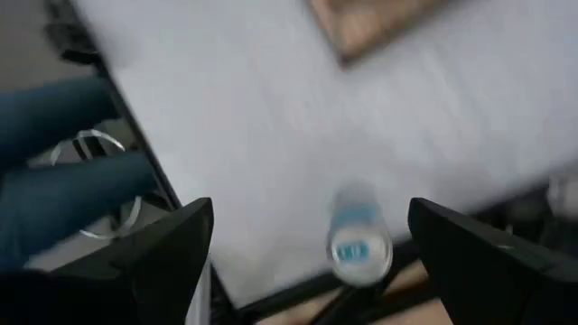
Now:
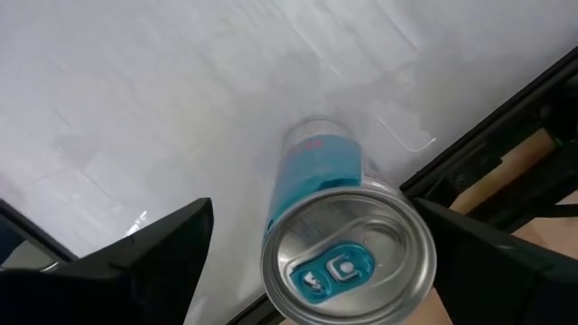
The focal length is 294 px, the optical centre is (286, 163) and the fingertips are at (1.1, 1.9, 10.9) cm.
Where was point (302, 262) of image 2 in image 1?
[342, 244]
